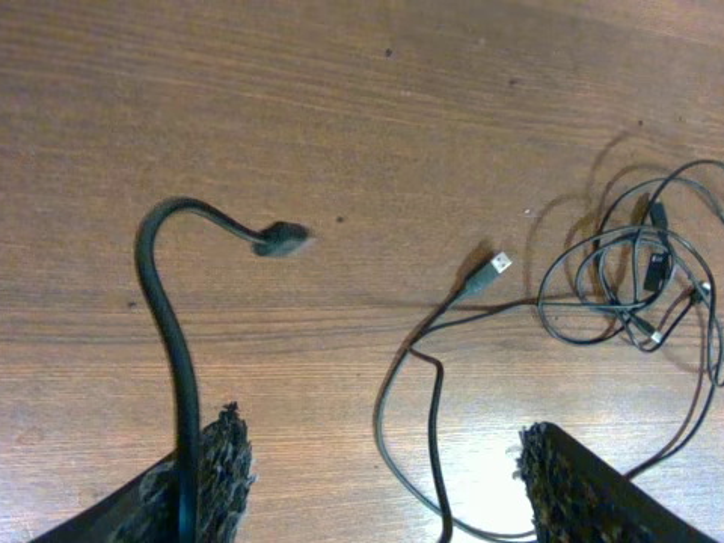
Please report the distance between the lens and the surface at (367, 208). (in millimetres)
around 355 mm

Depth reading at the surface at (677, 239), in millimetres?
around 412 mm

What depth does the camera see the surface at (306, 165) at, in millimetres?
around 346 mm

which of the surface at (552, 299) and the surface at (187, 157) does the camera see from farther away
the surface at (552, 299)

camera to the surface at (493, 294) distance pls
(in millimetres)
around 378 mm

How far is the surface at (285, 65) from me, looking through this camera, in millimetres?
around 342 mm

Could you work out the distance between the surface at (187, 157) and the surface at (306, 165), in millimetres?
around 78 mm

